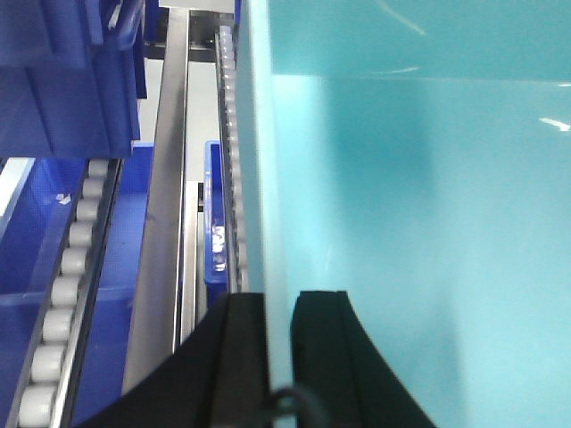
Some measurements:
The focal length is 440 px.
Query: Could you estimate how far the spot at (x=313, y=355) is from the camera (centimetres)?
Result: About 8.5 cm from the camera.
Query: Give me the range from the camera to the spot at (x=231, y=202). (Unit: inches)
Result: It's about 20.1 in away.
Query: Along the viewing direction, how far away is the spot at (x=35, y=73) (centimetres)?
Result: Roughly 46.1 cm from the viewpoint.
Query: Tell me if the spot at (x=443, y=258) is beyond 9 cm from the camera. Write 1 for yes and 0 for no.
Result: 1
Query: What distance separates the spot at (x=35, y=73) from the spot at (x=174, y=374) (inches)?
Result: It's about 18.7 in.
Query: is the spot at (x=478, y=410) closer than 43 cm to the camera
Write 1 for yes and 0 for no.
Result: 1
